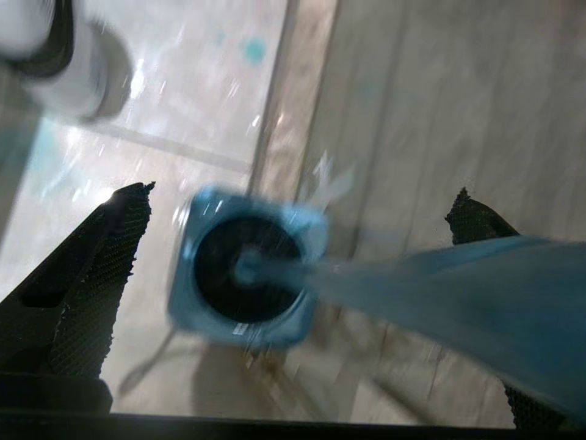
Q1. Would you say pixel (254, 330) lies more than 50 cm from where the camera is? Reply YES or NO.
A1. NO.

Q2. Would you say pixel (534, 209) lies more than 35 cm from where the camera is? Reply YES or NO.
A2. YES.

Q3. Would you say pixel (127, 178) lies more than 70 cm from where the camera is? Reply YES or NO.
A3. NO.

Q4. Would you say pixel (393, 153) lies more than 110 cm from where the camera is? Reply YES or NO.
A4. NO.

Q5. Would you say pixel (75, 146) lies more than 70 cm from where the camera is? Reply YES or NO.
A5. NO.

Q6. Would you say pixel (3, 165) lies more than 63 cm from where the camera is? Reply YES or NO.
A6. NO.

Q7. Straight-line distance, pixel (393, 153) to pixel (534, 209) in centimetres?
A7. 22.7 cm.

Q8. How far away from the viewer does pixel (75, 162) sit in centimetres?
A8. 37.5 cm.

